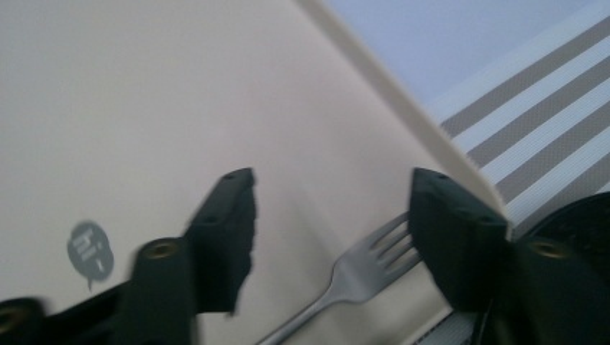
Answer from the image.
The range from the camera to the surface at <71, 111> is 0.18 m.
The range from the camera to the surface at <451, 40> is 0.21 m.
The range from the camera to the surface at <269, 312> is 0.14 m.
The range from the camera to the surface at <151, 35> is 0.20 m.
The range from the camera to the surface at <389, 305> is 0.15 m.
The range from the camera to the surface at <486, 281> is 0.07 m.
